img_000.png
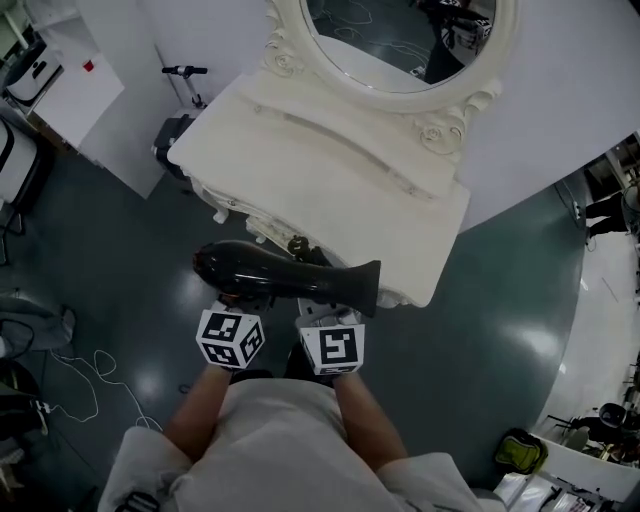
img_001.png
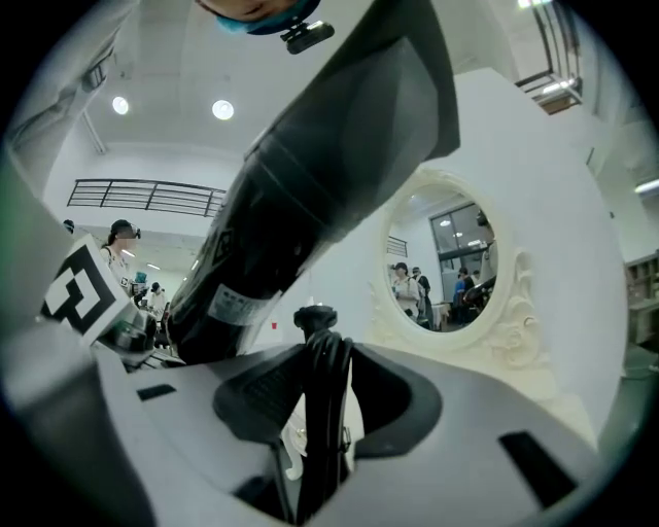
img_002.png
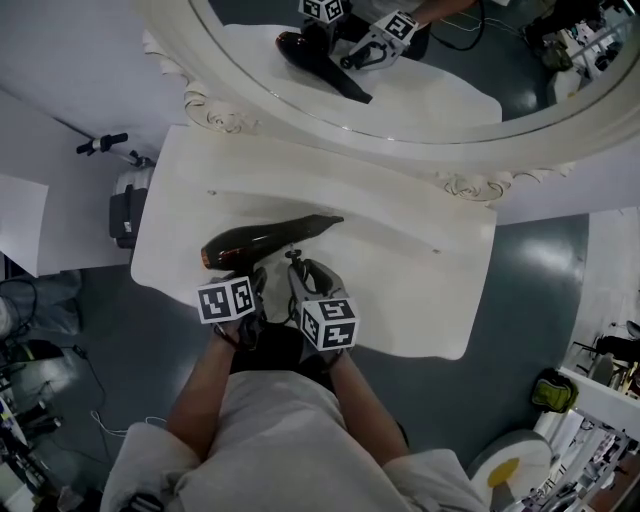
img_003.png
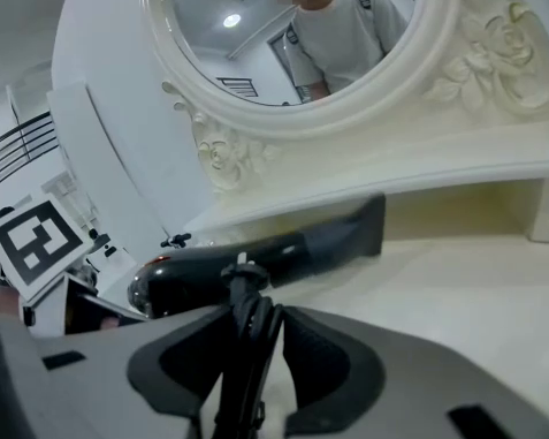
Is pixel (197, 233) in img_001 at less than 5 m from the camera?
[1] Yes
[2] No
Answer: 1
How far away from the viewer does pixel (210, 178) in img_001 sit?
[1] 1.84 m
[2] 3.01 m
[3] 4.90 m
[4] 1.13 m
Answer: 2
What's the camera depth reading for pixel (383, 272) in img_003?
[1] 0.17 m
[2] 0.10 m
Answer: 1
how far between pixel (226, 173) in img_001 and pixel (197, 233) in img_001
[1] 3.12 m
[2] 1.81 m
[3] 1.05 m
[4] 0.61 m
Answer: 2
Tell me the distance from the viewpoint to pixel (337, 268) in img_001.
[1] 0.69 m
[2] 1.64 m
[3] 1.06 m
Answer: 3
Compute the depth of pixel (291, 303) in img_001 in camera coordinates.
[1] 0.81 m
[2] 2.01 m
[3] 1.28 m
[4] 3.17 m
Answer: 3
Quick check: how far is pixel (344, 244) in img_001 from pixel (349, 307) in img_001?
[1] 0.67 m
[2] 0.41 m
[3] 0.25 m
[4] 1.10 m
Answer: 2
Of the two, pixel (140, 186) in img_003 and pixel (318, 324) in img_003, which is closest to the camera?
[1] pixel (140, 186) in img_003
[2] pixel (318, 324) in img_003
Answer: 2
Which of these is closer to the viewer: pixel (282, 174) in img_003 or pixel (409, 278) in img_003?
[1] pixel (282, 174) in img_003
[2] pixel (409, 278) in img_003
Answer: 2
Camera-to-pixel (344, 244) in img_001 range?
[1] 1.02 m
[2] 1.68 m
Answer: 1
